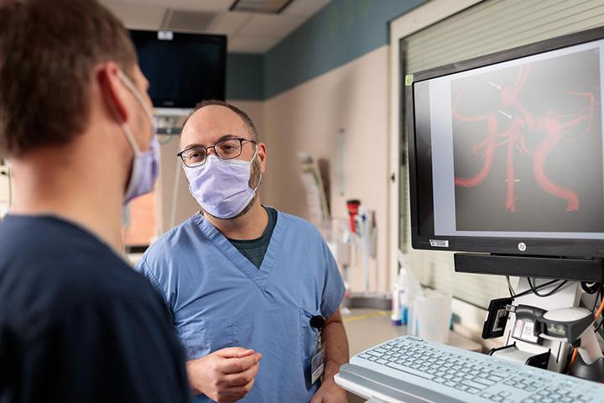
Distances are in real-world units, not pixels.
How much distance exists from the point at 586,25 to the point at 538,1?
20 cm

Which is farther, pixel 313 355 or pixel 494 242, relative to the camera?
pixel 313 355

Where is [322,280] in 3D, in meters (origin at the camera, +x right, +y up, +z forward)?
(0.05, -0.21, 1.46)

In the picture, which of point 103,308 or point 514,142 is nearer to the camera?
point 103,308

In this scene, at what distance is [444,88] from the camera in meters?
1.20

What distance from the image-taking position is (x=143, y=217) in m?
5.90

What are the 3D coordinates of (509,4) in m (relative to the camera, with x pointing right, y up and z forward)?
(0.64, 0.61, 1.70)

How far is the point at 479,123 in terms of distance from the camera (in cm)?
115

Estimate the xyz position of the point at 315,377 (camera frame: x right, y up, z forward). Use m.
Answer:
(0.03, -0.44, 1.38)

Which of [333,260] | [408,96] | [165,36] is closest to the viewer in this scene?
[408,96]

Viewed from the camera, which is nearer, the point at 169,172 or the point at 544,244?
the point at 544,244

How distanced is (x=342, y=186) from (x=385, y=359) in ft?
6.21

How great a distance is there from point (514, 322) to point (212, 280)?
0.67 meters

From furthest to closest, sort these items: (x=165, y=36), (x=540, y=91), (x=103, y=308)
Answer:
(x=165, y=36) → (x=540, y=91) → (x=103, y=308)

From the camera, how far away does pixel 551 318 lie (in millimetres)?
1015

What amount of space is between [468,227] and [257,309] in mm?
514

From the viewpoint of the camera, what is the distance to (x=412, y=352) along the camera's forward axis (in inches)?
43.4

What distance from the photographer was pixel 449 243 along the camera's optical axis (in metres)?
1.21

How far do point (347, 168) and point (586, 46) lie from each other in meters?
1.91

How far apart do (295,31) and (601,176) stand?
9.88 feet

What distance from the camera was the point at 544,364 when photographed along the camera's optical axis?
1.08 m

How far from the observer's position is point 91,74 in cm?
60

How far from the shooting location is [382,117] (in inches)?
98.0
